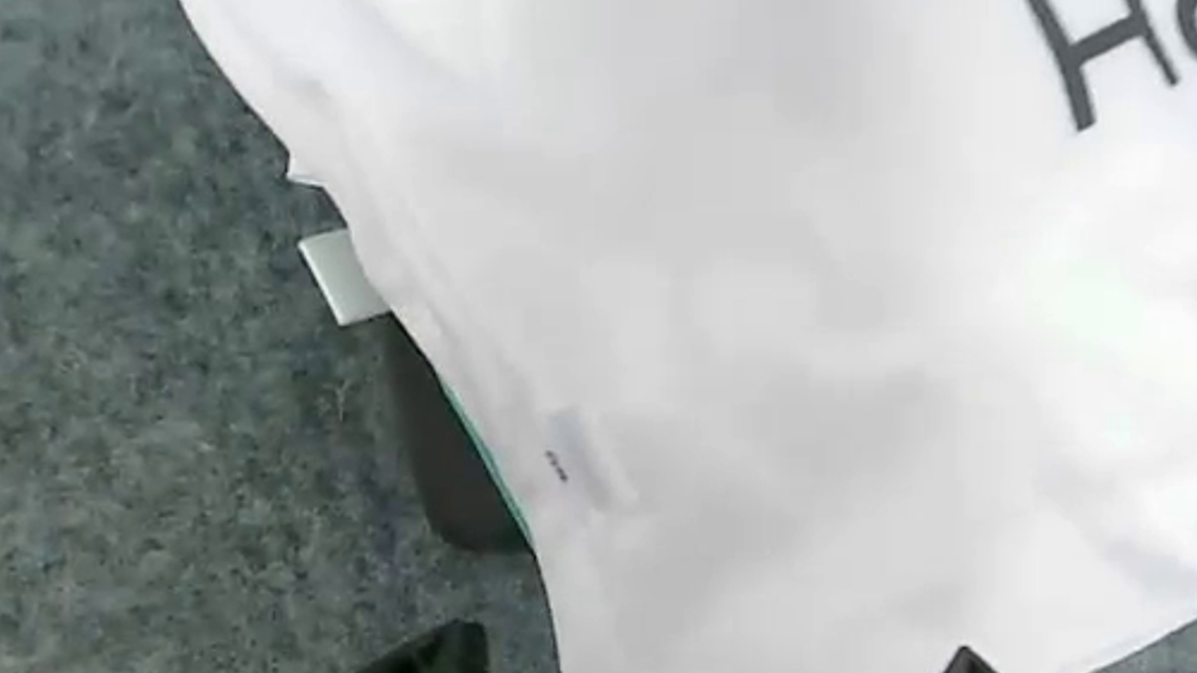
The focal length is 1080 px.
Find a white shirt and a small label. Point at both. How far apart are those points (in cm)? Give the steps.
White shirt: at (781, 312), depth ≈ 14.4 cm
Small label: at (341, 276), depth ≈ 15.2 cm
Gap across the image ≈ 6.1 cm
Depth gap = 15.2 − 14.4 = 0.8 cm
Distance = √(gap across the image² + depth gap²) = √(6.1² + 0.8²) = 6.2 cm
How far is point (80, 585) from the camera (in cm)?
18.6
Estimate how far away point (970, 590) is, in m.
0.16
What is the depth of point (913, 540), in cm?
15.4
